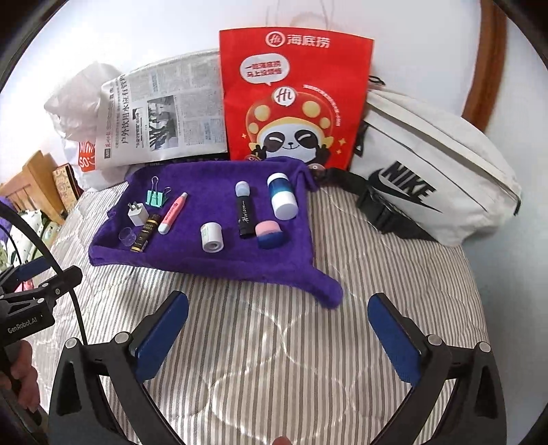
The distance from the camera to pixel [442, 237] is 0.287 metres.
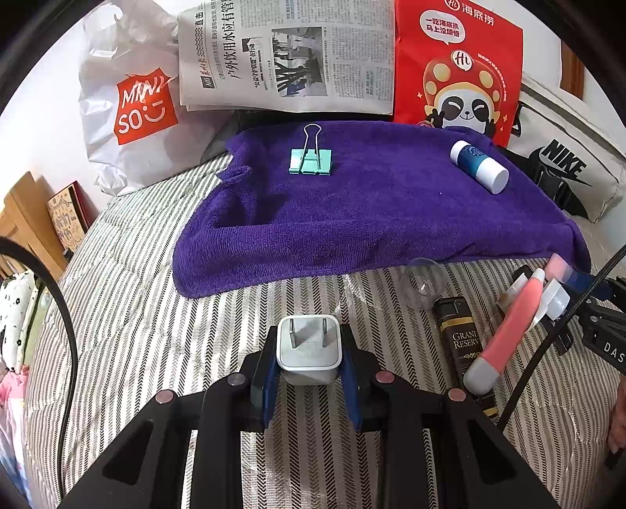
The distance from the camera to pixel [229, 268] is 0.137 metres.
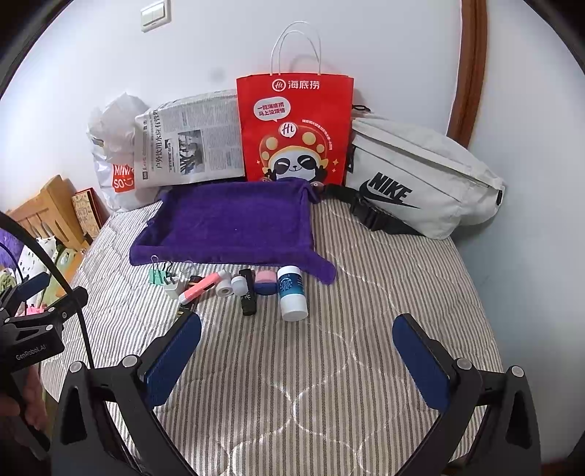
The distance from the camera to pixel [265, 253] is 0.352 metres.
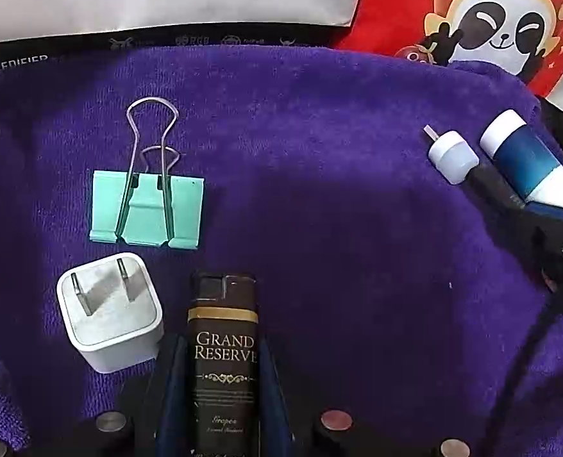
The distance from the camera to pixel [138, 4] is 0.138 metres.
